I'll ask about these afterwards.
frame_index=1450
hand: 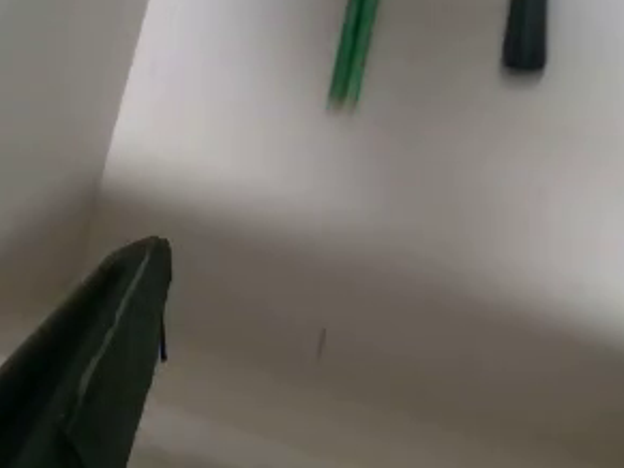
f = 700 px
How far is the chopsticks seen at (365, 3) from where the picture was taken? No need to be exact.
0.37 metres

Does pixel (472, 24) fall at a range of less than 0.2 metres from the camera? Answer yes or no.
no

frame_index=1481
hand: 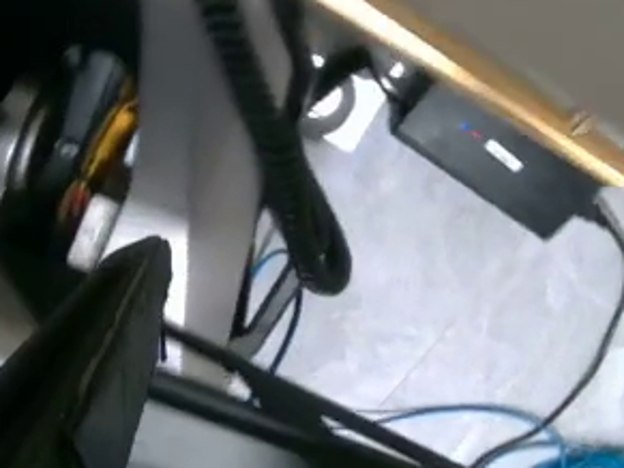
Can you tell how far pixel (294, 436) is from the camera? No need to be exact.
0.28 metres

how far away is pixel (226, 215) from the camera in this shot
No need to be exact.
0.46 metres

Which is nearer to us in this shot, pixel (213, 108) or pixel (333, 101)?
pixel (213, 108)

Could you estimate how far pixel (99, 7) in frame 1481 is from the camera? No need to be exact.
0.41 metres

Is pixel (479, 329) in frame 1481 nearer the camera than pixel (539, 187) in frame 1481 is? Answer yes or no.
no

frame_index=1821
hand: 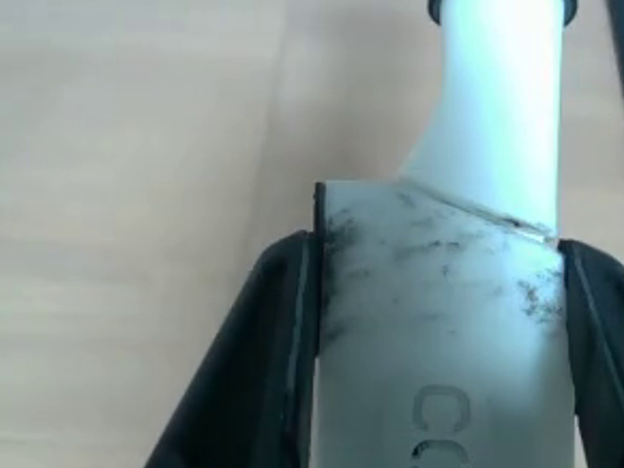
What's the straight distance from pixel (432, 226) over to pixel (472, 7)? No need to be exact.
0.05 metres

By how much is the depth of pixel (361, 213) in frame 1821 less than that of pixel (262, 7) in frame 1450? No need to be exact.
0.25 metres

